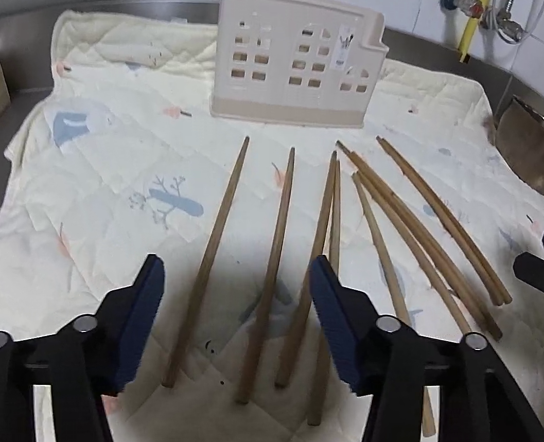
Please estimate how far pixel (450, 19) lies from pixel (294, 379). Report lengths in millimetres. 585
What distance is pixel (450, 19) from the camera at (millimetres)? 412
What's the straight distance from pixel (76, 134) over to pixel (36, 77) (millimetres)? 187
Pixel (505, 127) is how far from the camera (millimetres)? 405
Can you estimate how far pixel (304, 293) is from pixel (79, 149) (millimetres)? 234
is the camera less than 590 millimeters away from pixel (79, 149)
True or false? true
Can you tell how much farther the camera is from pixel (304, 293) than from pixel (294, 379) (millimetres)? 41
